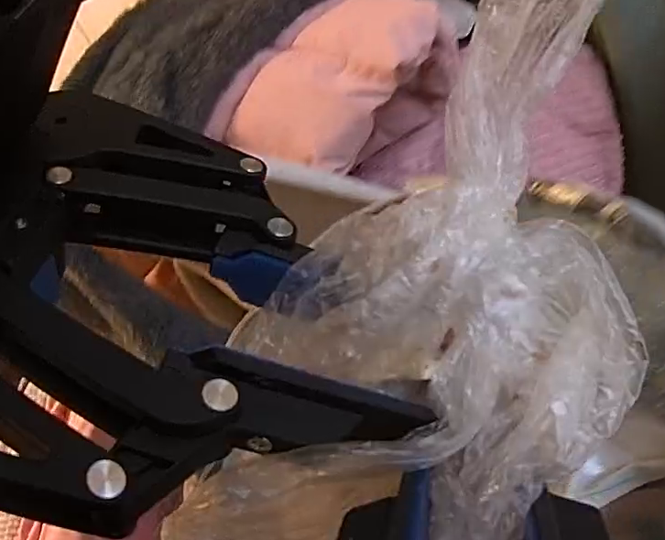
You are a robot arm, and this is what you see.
Q: Check if the spot at (300, 221) is closer to camera than the spot at (509, 312).
[A] Yes
[B] No
A: B
Q: What's the depth to the spot at (295, 208)?
[A] 198 millimeters
[B] 827 millimeters
[C] 1691 millimeters
[D] 405 millimeters
A: D
Q: How far from the camera would you say the spot at (321, 57) is?
[A] 399 millimeters
[B] 1775 millimeters
[C] 189 millimeters
[D] 841 millimeters
A: A
